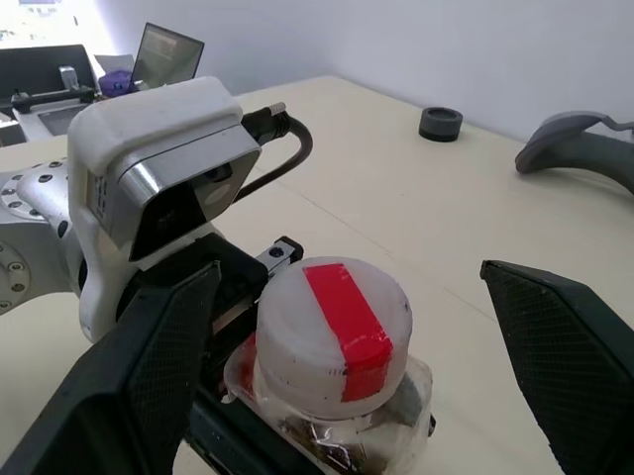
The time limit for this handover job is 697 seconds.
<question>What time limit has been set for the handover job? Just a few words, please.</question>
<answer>697 seconds</answer>
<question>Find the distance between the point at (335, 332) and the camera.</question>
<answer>10 cm</answer>
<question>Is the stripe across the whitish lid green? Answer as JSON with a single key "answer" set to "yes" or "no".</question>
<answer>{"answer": "no"}</answer>
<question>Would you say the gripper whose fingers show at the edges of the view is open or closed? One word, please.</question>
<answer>Open</answer>
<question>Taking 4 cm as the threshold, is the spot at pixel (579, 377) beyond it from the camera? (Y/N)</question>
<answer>Y</answer>
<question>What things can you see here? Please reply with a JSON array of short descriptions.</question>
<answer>["white and silver robot arm with a camera module", "clear container with a whitish lid and red stripe", "black gripper fingers", "black ring-shaped object", "dark grey curved object", "pale tabletop", "laptop-like screen in the background"]</answer>
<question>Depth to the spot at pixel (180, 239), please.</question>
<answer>15 cm</answer>
